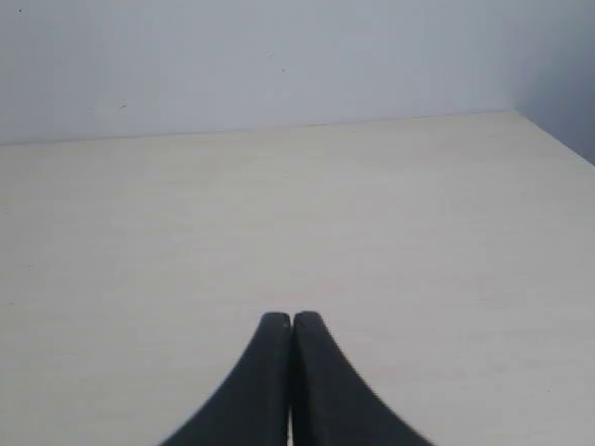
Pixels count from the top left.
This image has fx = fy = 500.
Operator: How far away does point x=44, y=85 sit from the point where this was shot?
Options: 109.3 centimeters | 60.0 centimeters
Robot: 60.0 centimeters
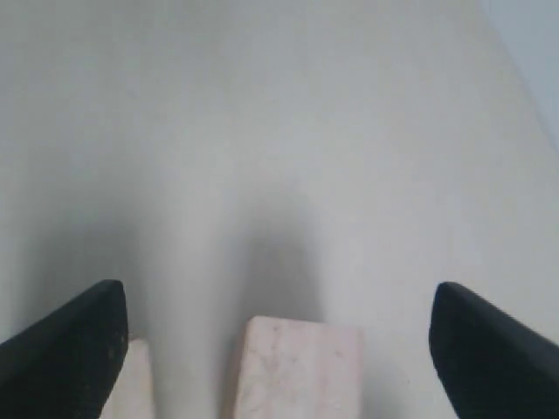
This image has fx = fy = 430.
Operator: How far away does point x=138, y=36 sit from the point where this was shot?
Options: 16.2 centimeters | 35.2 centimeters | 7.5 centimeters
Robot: 35.2 centimeters
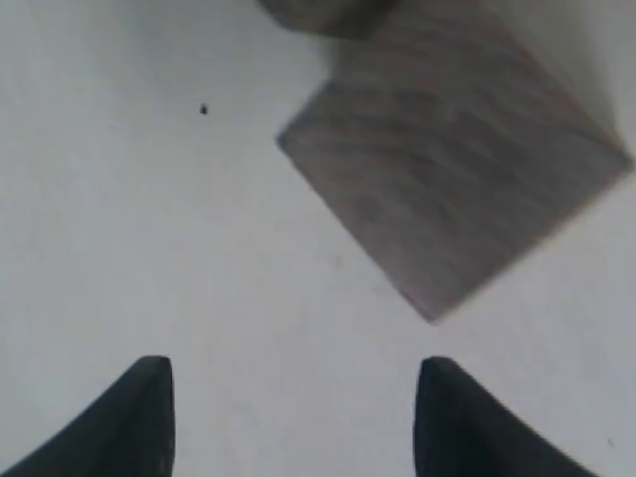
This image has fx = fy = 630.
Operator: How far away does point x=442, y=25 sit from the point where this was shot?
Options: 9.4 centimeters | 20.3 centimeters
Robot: 9.4 centimeters
